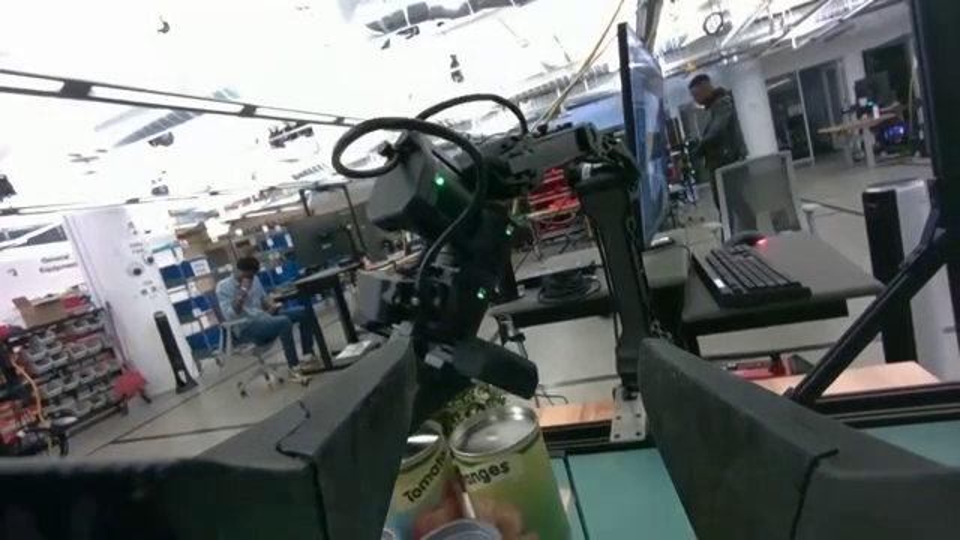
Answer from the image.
Along the tool axis, the green can at (501, 456) sits beyond the tool tip by 6.5 in.
